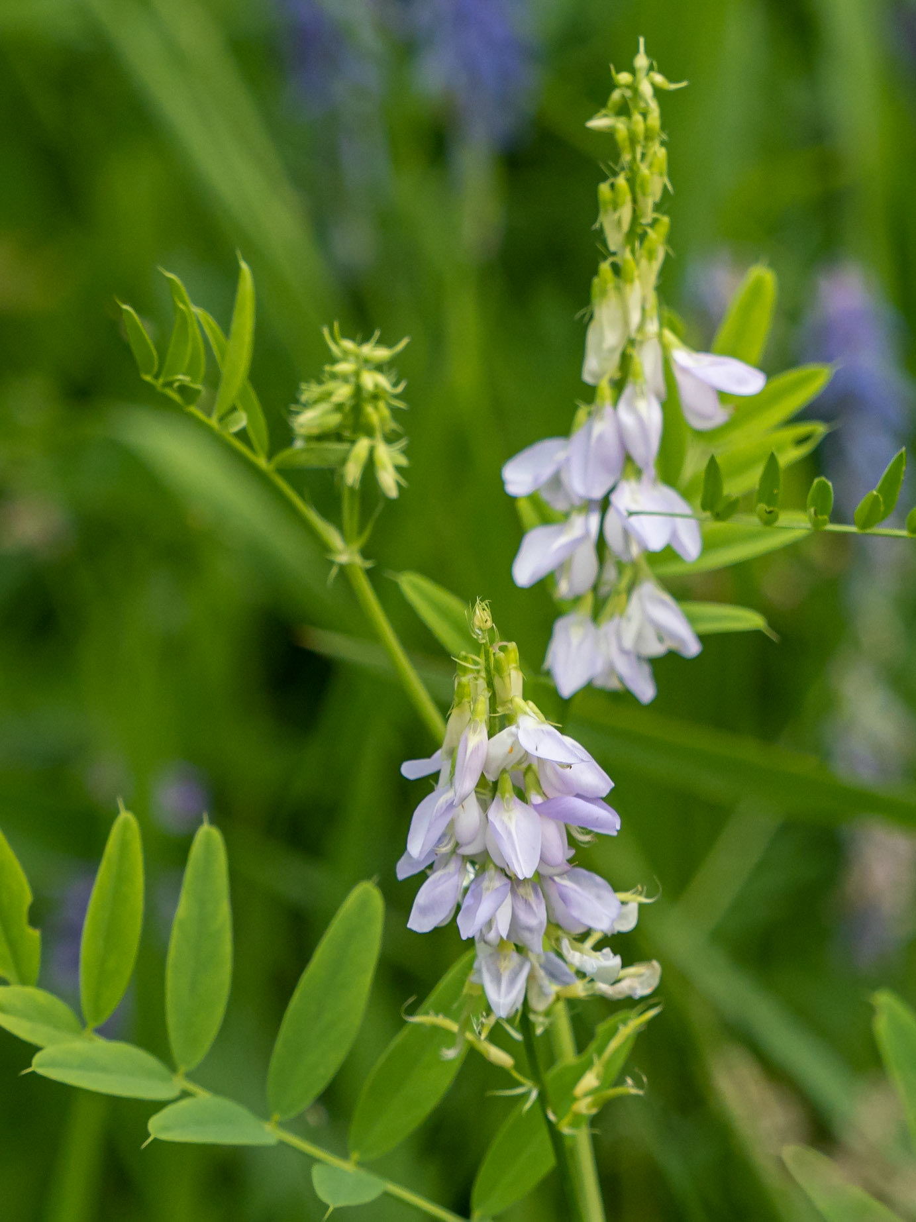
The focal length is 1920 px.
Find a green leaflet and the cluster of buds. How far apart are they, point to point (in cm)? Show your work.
Green leaflet: at (199, 951), depth ≈ 26.6 cm
Cluster of buds: at (619, 435), depth ≈ 25.8 cm
Offset in the image plane ≈ 9.1 cm
Depth offset = 26.6 - 25.8 = 0.8 cm
Straight-line distance = √(offset in the image plane² + depth offset²) = √(9.1² + 0.8²) = 9.1 cm
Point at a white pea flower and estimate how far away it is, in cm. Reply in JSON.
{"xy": [709, 384], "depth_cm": 25.8}
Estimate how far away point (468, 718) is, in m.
0.22
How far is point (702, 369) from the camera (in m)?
0.26
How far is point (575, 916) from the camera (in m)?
0.23
